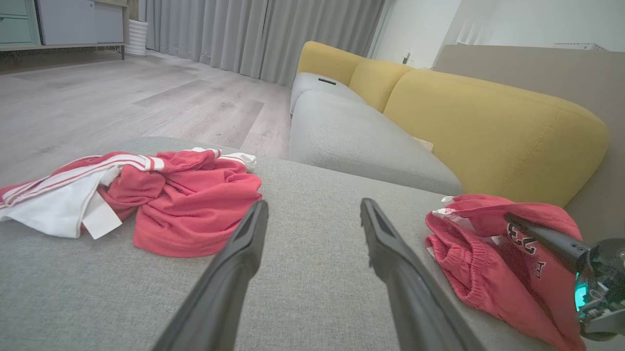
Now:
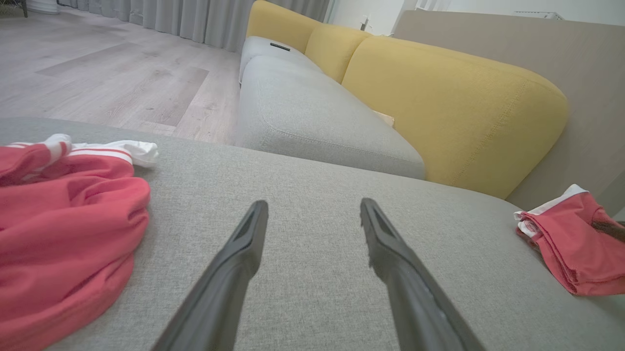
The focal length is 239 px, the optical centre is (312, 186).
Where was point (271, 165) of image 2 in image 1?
[326, 176]
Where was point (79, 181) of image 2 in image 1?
[226, 171]
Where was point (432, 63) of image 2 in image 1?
[470, 94]
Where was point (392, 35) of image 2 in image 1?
[433, 68]
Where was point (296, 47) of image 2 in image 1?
[341, 81]
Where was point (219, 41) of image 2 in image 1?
[272, 77]
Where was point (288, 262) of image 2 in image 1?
[341, 233]
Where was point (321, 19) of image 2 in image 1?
[365, 55]
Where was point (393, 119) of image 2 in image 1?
[432, 145]
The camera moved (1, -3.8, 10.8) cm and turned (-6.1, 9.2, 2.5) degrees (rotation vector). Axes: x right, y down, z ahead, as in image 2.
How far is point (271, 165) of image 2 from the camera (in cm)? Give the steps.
In image 1: (326, 176)
Lens distortion: small
Corrected for the turn = (326, 176) rotated by (6.1, -9.2, -2.5) degrees = (286, 150)
Parallax in x = 286 - 271 = 15 px
Pixels from centre = 286 - 312 = -26 px
Depth = (focal length · move right - pixels from centre · move ahead) / parallax = (239 · 1 - (-26) · 10.8) / 15 = (239 - (-280.8)) / 15 = 519.8 / 15 = 34.7 cm
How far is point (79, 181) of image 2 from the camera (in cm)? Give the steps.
In image 1: (226, 171)
Lens distortion: too large to triangulate
Estimated depth ≈ 15.8 cm
